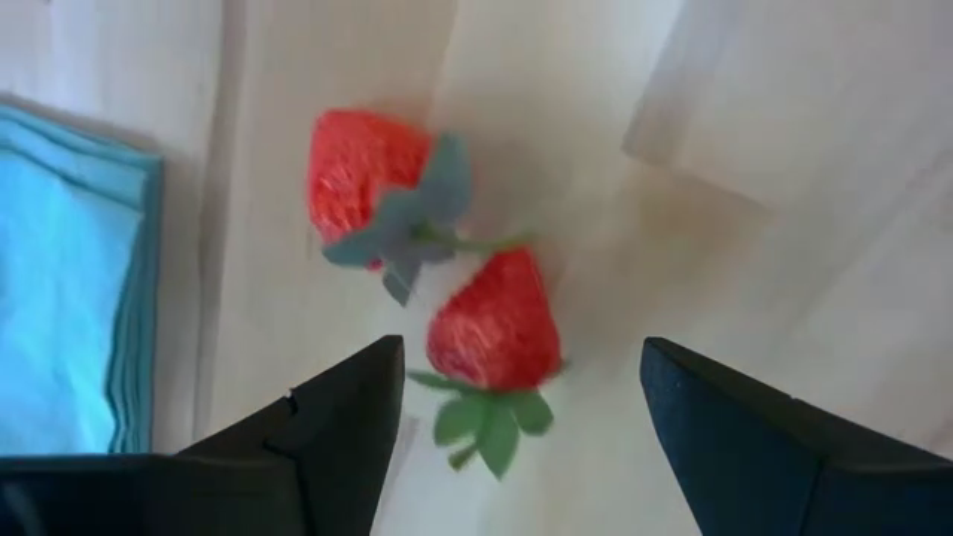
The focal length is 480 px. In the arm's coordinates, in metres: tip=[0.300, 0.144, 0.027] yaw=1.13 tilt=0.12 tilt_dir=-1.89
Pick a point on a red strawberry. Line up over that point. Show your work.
Red strawberry: pixel (495, 331)
Going straight down, the gripper lands at: (525, 353)
Gap right in the picture ~ -0.007 m
Gap up in the picture ~ 0.006 m
Picture right, in the arm's axes = (cos(yaw), sin(yaw)) = (cos(1.13), sin(1.13)) = (0.427, 0.904)
Picture up, in the arm's axes = (-sin(yaw), cos(yaw)) = (-0.904, 0.427)
Move = gap right * picture right + gap up * picture up = -0.007 * (0.427, 0.904) + 0.006 * (-0.904, 0.427) = (-0.008, -0.004) m
Target = tip + move = (0.300, 0.144) + (-0.008, -0.004) = (0.292, 0.140) m
Distance to move = sqrt((-0.008)**2 + (-0.004)**2) = 0.009 m
Lined up before the move (within 0.02 m)? 0.009 < 0.02, so yes
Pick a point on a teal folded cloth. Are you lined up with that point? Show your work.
Teal folded cloth: pixel (75, 283)
Going straight down, the gripper lands at: (525, 353)
Gap right in the picture ~ -0.123 m
Gap up in the picture ~ 0.010 m
Picture right, in the arm's axes = (cos(yaw), sin(yaw)) = (cos(1.13), sin(1.13)) = (0.427, 0.904)
Picture up, in the arm's axes = (-sin(yaw), cos(yaw)) = (-0.904, 0.427)
Move = gap right * picture right + gap up * picture up = -0.123 * (0.427, 0.904) + 0.010 * (-0.904, 0.427) = (-0.062, -0.107) m
Target = tip + move = (0.300, 0.144) + (-0.062, -0.107) = (0.238, 0.037) m
Distance to move = sqrt((-0.062)**2 + (-0.107)**2) = 0.124 m
Lined up (within 0.02 m)? 0.124 >= 0.02, so no
